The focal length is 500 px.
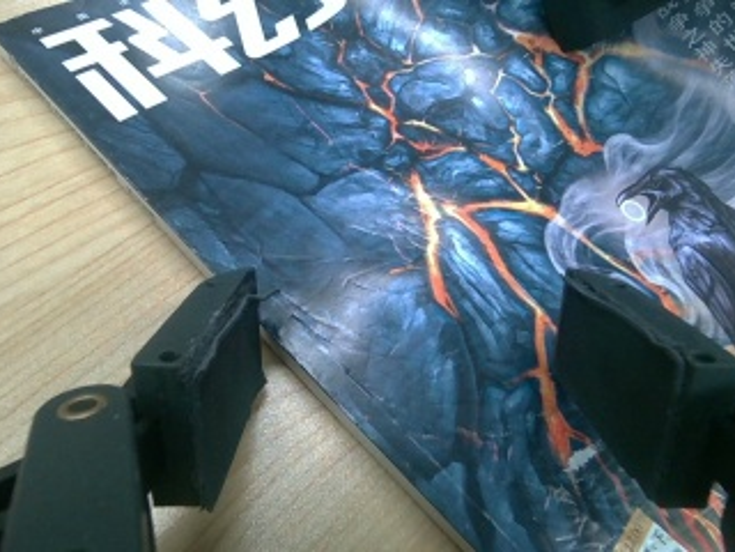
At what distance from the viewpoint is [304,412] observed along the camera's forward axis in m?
0.10

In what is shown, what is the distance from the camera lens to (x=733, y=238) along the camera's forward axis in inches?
5.39

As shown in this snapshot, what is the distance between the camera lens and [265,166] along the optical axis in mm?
125

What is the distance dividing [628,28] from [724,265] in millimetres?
85

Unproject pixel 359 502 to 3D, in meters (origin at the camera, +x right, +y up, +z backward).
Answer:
(-0.002, -0.044, -0.096)

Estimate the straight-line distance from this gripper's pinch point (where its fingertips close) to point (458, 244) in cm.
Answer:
2.2

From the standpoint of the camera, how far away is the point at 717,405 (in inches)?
2.53

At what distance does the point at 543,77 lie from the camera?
0.522 feet

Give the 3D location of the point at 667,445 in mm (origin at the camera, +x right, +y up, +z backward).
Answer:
(40, -23, -67)

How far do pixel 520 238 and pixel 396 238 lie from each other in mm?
32

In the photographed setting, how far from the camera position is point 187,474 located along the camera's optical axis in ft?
0.21

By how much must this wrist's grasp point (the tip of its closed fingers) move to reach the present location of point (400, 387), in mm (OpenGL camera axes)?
(0, -15, 13)

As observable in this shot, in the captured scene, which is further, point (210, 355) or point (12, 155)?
point (12, 155)

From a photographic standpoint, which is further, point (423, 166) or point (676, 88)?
point (676, 88)

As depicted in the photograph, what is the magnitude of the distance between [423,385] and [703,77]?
13.9cm

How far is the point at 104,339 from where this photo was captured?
104 millimetres

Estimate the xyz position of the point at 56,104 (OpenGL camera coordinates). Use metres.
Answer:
(-0.080, 0.044, -0.126)

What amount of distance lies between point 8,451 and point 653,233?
15.5 centimetres

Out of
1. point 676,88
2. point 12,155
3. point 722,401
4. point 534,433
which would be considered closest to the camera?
point 722,401

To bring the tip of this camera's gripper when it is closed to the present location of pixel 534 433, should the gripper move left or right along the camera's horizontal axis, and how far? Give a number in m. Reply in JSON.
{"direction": "right", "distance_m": 0.026}

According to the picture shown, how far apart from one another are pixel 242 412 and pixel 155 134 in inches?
3.16

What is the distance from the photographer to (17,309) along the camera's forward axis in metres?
0.10

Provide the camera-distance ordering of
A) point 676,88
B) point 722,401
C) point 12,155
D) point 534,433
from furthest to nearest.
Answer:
point 676,88 > point 12,155 > point 534,433 > point 722,401

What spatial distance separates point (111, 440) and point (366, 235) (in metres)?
0.08

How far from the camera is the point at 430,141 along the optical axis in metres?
0.14

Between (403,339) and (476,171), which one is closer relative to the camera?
(403,339)

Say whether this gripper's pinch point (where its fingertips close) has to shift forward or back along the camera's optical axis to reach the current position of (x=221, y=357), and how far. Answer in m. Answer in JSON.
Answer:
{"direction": "back", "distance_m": 0.043}
